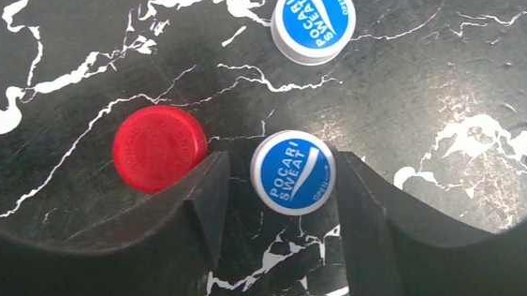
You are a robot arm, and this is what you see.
Drawing a vertical divider line midway between the red cap seen at (160, 147) and the blue cap seen at (293, 171), which side of it is the blue cap seen at (293, 171) on, left or right?
right
Which way in the image should the red cap seen at (160, 147) be dragged so it ends up nearer the blue cap seen at (293, 171), right or left?
right
